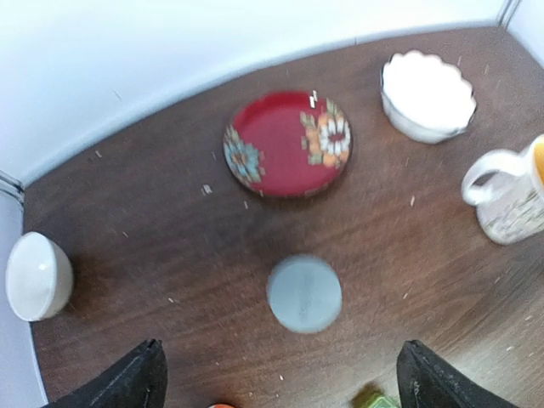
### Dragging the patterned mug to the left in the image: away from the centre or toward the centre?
Toward the centre

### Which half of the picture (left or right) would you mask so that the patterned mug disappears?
Right

